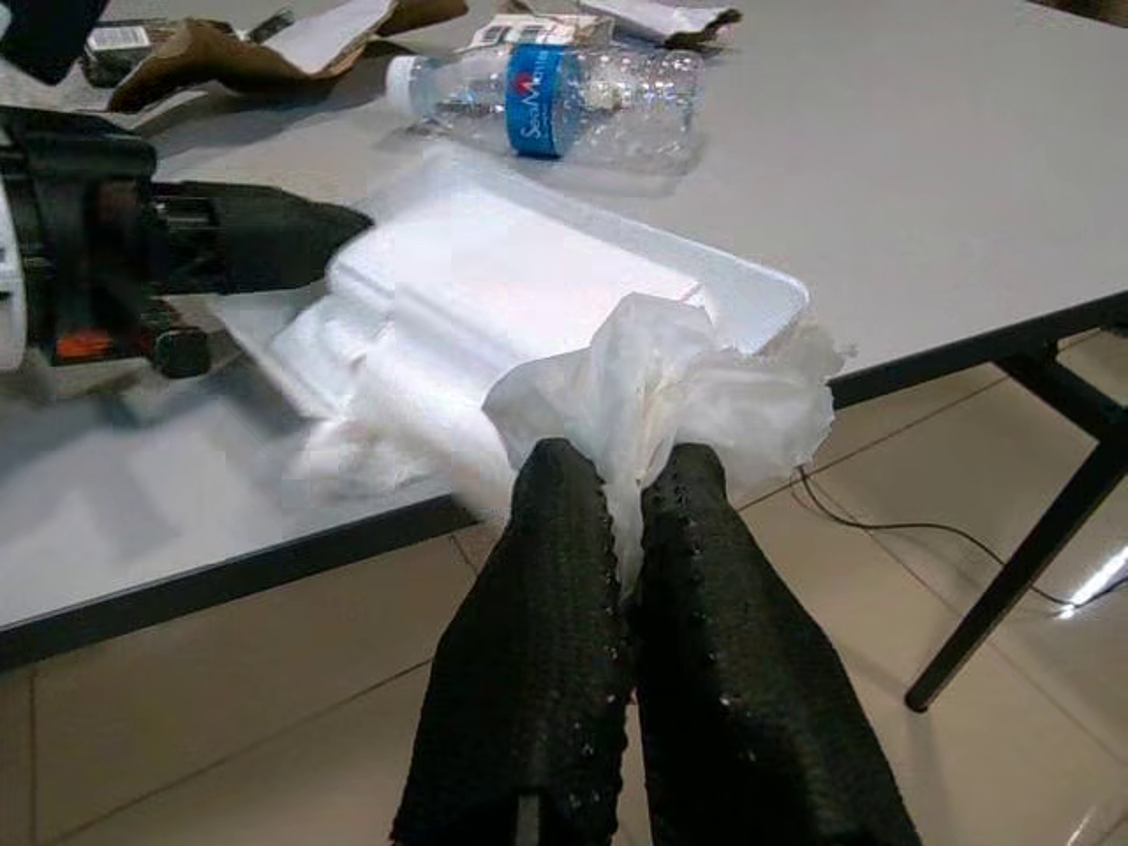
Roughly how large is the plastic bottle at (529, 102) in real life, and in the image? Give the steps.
True span: about 15.3 cm
Endpoints: (387, 95), (692, 112)
Span in the image = sqrt((692 - 387)^2 + (112 - 95)^2) = 305 px
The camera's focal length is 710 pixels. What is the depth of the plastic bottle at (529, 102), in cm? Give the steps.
Depth = focal length * true span / span in the image = 710 * 15.3 / 305 = 35.6 cm
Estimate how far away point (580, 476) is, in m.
0.080
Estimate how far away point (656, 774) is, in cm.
7.0
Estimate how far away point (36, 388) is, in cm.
22.7
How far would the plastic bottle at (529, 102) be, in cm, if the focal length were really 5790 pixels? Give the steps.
Depth = focal length * true span / span in the image = 5790 * 15.3 / 305 = 290.4 cm
